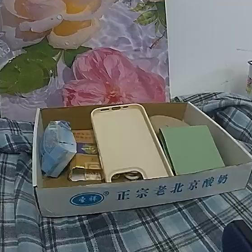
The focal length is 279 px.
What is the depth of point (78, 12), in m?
0.428
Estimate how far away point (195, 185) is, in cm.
27.2
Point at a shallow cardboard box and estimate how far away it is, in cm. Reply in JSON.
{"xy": [144, 193], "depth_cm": 26.2}
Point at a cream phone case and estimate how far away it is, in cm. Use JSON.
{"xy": [129, 141], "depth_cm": 33.2}
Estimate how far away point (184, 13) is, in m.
0.534
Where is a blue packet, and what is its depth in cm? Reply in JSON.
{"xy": [56, 148], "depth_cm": 29.7}
